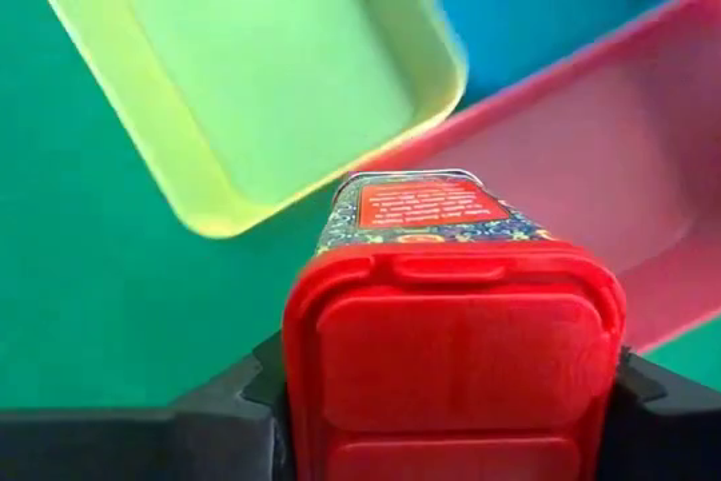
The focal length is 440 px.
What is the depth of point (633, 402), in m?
0.06
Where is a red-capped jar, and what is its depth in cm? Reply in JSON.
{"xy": [453, 325], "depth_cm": 5.7}
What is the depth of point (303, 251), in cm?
25.5
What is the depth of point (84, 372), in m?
0.27
